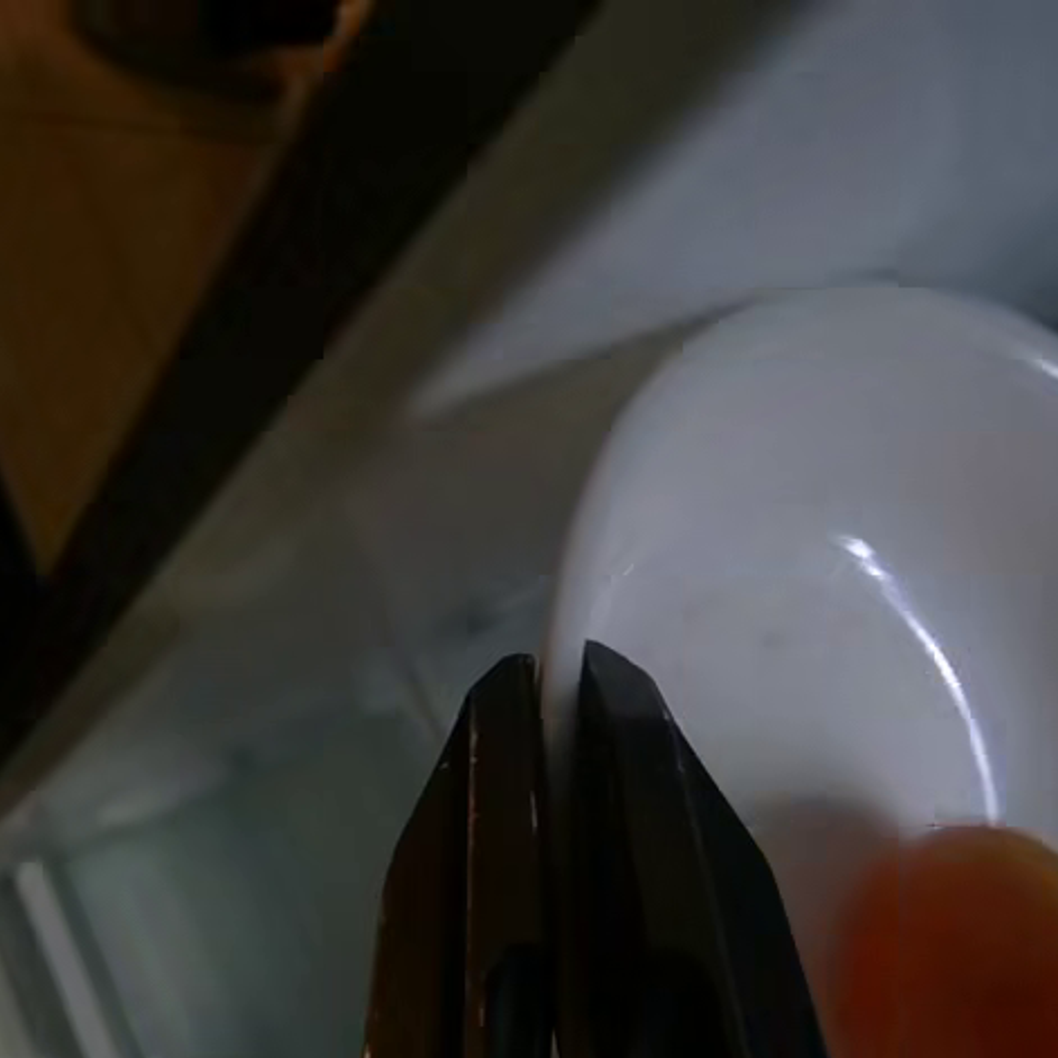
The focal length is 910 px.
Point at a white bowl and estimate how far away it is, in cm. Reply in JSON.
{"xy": [879, 529], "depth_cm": 15.9}
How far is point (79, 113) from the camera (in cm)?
83.5
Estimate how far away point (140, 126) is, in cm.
86.1
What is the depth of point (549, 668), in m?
0.091
